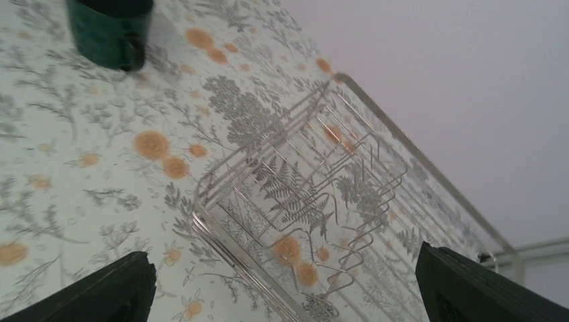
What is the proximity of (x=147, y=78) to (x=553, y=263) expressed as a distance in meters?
0.738

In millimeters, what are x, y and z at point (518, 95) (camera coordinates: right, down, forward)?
(376, -110, 460)

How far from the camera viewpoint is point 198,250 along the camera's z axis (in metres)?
0.322

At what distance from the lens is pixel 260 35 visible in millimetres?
554

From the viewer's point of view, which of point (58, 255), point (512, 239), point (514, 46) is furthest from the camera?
point (512, 239)

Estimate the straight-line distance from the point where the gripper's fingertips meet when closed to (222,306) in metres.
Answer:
0.253

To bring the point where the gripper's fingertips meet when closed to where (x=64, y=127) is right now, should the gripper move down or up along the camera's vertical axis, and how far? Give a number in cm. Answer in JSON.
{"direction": "up", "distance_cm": 7.3}

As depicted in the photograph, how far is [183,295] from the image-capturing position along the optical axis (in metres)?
0.294

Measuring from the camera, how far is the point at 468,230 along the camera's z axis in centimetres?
59.6

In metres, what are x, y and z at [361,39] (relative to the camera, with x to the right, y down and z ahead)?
(0.153, -0.249, 0.574)

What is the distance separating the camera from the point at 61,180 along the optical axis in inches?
11.34

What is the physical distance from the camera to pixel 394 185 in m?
0.545

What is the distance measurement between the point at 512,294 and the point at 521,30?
20.46 inches

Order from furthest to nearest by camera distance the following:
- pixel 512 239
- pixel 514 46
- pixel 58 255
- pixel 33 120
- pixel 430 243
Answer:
pixel 512 239 > pixel 430 243 > pixel 514 46 > pixel 33 120 > pixel 58 255

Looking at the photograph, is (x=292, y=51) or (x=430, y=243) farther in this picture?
(x=292, y=51)

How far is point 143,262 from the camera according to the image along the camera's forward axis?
91 millimetres

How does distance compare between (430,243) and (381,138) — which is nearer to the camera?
(430,243)

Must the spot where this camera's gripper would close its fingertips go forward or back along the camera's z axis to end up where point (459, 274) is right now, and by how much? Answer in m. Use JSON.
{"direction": "back", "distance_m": 0.019}

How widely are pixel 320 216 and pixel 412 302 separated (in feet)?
0.645

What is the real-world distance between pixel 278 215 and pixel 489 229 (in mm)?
483

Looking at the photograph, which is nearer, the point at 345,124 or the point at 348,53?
the point at 345,124

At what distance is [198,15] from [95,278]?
20.66 inches

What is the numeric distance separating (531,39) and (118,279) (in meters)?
0.574

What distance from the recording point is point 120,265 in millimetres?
80

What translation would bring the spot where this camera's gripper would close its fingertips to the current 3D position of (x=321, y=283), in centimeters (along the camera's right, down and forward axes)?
(4.4, 12.3, 28.2)

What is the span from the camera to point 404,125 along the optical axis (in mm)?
604

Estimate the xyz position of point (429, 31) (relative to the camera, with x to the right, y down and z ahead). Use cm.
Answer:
(24.9, -22.9, 49.6)
